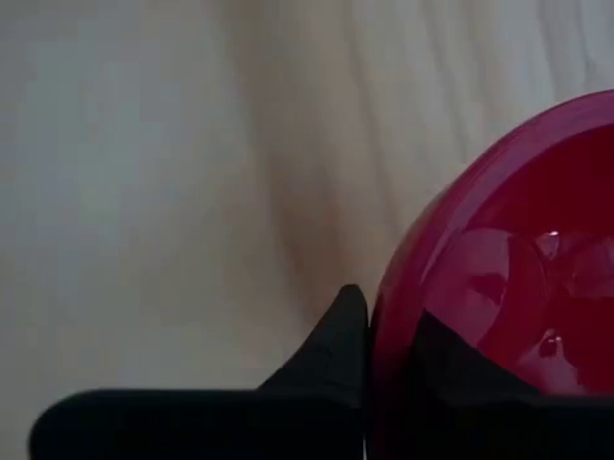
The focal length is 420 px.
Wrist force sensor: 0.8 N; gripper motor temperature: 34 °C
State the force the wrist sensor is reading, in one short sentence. The wrist force sensor reads 0.8 N.
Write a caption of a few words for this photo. Gripper at a shiny bowl's rim
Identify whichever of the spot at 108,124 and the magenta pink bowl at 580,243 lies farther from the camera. spot at 108,124
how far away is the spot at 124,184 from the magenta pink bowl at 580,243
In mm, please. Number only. 152
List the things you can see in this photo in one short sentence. A shiny red-pink bowl, a wood-grain surface and the black gripper fingers are in view.
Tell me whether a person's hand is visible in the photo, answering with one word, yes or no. No
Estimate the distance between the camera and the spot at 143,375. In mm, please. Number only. 159
